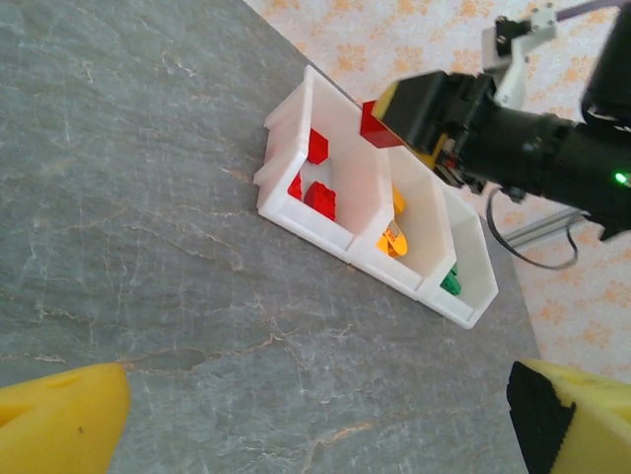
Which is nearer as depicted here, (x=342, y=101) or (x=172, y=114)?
(x=172, y=114)

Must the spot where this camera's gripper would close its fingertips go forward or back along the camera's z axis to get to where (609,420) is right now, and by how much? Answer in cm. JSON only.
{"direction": "back", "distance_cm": 3.0}

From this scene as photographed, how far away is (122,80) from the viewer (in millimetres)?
340

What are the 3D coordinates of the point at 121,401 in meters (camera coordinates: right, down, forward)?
(-0.046, 0.039, 0.093)

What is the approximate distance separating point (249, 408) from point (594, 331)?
2.543 ft

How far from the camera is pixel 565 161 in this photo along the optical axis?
0.835 feet

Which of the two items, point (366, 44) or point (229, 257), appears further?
point (366, 44)

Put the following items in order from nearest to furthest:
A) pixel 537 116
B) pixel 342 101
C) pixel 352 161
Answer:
1. pixel 537 116
2. pixel 342 101
3. pixel 352 161

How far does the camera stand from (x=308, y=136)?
0.360 meters

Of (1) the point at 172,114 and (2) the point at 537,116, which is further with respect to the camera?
(1) the point at 172,114

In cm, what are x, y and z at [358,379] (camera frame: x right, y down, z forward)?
(4.8, 14.2, 38.7)

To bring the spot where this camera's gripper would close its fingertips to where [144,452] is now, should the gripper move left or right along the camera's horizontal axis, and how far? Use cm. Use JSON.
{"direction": "left", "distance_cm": 10.2}

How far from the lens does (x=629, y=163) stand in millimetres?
235

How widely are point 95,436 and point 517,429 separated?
0.313 ft

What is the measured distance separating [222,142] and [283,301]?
17.2cm

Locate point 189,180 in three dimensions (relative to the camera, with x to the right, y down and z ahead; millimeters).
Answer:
(-108, -52, 346)

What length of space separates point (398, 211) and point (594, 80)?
1.001 ft

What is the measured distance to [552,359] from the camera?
31.49 inches

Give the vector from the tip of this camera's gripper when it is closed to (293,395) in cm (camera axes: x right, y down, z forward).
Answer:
(-1.6, 9.8, 23.2)

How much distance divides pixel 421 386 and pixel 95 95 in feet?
1.461

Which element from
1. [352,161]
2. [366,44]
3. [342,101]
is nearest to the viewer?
[342,101]

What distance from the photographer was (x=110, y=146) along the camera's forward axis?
0.305 metres

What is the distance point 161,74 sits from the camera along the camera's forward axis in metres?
0.375

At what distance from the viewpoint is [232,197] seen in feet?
1.222

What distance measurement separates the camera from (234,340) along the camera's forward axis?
309mm

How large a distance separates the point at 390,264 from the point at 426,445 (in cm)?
19.9

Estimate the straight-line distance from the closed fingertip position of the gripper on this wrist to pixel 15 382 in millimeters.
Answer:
200
